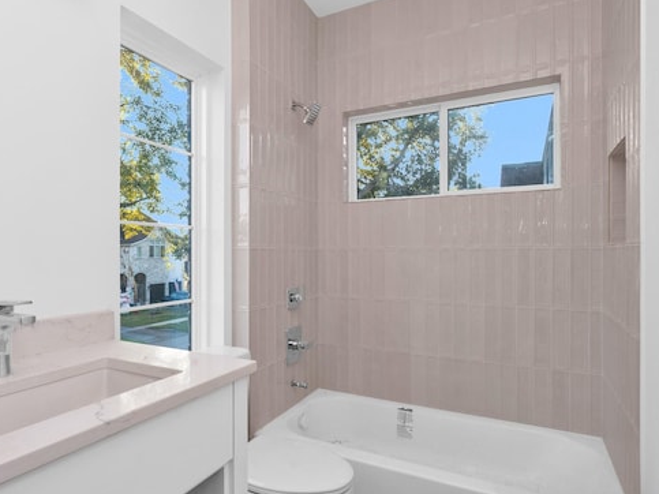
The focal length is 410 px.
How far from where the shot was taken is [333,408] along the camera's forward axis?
2475 mm

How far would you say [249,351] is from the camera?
179 cm

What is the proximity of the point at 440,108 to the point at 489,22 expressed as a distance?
0.48m

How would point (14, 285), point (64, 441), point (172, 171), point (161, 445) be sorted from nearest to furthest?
point (64, 441)
point (161, 445)
point (14, 285)
point (172, 171)

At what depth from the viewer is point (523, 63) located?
7.37 feet

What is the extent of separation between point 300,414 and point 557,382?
1.34m

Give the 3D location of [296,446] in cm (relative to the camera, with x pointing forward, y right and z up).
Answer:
(170, -14, -84)

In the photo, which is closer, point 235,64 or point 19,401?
point 19,401

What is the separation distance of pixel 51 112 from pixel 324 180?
1.67 metres

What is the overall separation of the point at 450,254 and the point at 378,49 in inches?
51.3

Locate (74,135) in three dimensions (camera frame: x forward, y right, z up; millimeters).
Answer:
(1252, -789, 342)

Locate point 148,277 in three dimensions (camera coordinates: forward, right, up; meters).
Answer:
(1.65, -0.74, -0.13)

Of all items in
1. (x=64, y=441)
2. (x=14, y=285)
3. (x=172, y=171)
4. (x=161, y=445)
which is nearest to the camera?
(x=64, y=441)

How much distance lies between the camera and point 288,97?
7.71 feet

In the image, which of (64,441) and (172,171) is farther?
(172,171)

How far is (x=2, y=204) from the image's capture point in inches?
42.0

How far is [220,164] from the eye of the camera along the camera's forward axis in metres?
1.96

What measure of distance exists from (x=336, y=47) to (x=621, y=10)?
1.50 meters

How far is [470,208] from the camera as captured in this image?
2.34 m

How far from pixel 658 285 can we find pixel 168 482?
1.37 m

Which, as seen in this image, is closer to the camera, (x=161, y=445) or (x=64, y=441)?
(x=64, y=441)

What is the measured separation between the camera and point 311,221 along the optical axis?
8.53 feet

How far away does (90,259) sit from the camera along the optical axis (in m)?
1.29
